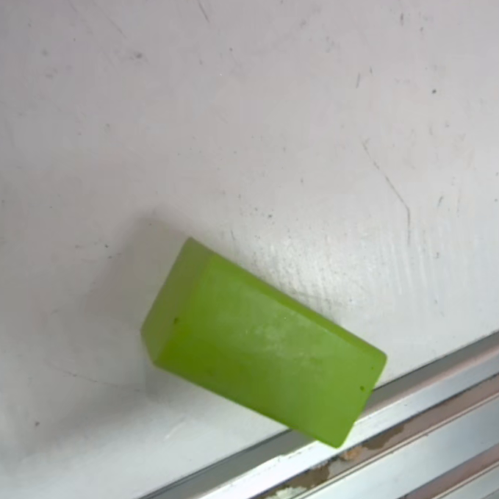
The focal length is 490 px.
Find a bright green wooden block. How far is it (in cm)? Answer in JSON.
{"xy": [231, 334], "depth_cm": 12.7}
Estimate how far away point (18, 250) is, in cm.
12.8
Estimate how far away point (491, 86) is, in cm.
16.5
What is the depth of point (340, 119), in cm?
15.0
